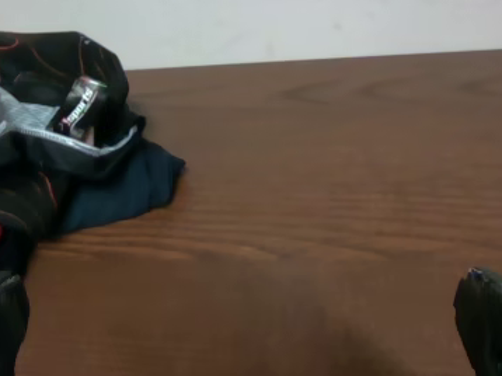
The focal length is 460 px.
Operator: how far r the fingers from the cloth near (119,199)
[cm]
Robot: 29.2 cm
